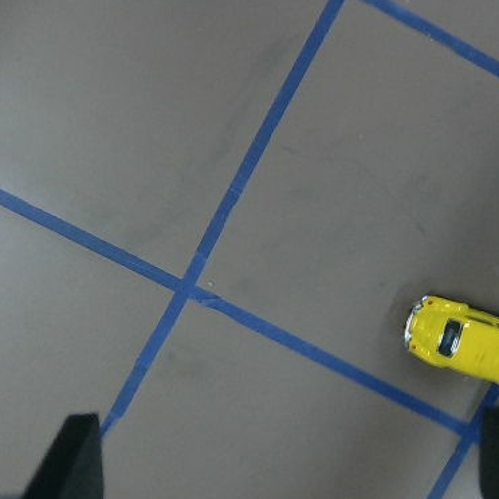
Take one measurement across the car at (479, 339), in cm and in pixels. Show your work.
Physical span ≈ 4.4 cm
Edge pixels: (468, 374), (489, 313)
Apparent span = sqrt((489 - 468)^2 + (374 - 313)^2) = 65 px
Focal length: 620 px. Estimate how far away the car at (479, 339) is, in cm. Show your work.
Distance from the camera = focal length * physical span / apparent span = 620 * 4.4 / 65 = 42.0 cm
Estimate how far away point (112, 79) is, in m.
0.42
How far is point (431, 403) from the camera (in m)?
0.46
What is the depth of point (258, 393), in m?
0.45
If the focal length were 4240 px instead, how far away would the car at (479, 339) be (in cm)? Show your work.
Distance from the camera = focal length * physical span / apparent span = 4240 * 4.4 / 65 = 287.0 cm
